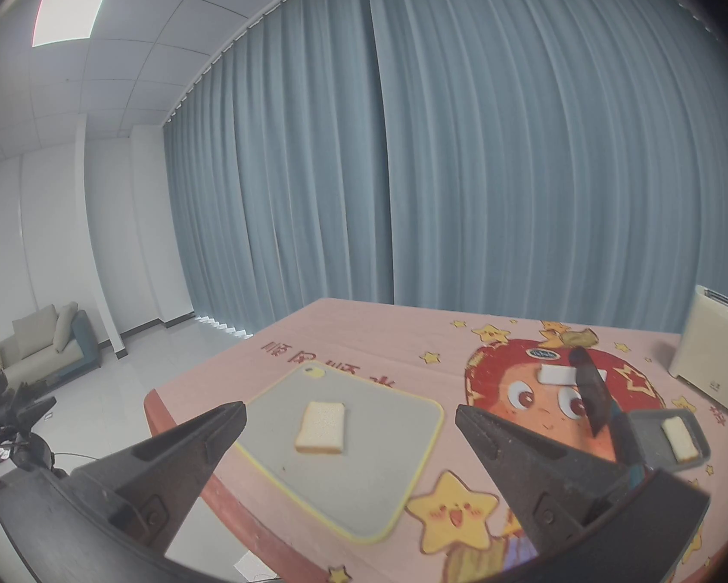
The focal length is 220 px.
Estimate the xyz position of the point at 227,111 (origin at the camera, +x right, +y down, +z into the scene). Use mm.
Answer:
(-1129, -1538, 1379)

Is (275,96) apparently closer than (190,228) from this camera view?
Yes

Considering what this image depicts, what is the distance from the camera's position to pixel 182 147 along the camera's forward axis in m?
1.834

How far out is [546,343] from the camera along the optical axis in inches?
14.60

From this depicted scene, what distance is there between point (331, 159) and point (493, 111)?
829 millimetres

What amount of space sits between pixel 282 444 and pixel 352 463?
3.48 inches

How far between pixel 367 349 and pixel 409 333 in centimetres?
10.5

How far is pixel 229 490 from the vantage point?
0.160 meters

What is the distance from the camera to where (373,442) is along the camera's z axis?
0.227 m

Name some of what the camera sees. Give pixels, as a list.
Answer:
- pale slice [680,437]
- dark knife [594,388]
- small dark dish [650,436]

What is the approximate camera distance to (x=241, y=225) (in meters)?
1.645

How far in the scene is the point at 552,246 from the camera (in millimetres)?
761

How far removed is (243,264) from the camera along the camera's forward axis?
5.853 feet

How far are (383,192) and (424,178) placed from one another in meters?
0.208

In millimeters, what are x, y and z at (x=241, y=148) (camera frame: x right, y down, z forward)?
(-925, -1113, 1407)

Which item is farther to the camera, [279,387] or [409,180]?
[409,180]

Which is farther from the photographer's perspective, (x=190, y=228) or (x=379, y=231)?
(x=190, y=228)

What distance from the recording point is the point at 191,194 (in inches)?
76.30
